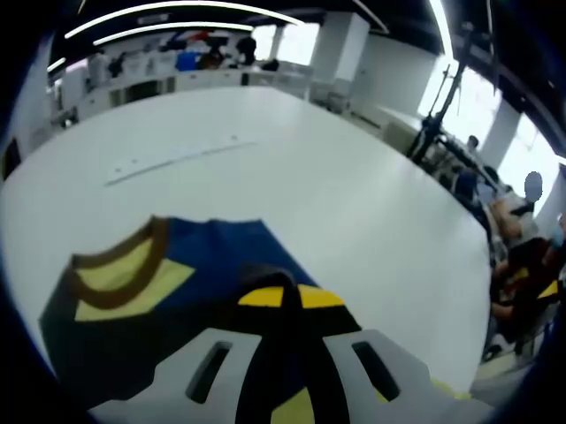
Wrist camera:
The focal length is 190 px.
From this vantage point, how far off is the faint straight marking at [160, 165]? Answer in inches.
9.6 inches
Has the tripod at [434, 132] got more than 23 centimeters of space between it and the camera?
yes
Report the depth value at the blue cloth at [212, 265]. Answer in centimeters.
15.4 centimeters
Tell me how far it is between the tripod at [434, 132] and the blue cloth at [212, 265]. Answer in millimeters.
820 millimeters
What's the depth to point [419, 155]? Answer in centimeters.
65.1 centimeters
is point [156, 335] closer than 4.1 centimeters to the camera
no
